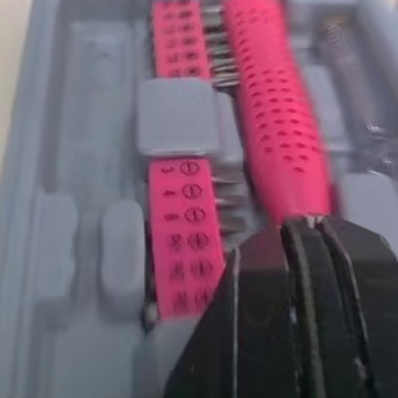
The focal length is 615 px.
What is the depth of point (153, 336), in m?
0.129
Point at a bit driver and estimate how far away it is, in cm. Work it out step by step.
Position in the image: (274, 118)
Edges: (238, 112), (307, 96)
Size in the image = √((307 - 238)² + (112 - 96)²) = 71 px
Real size ≈ 2.1 cm
Depth = focal length · real size / size in the image = 615 · 2.1 / 71 = 18.2 cm
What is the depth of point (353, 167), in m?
0.177
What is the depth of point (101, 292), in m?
0.140
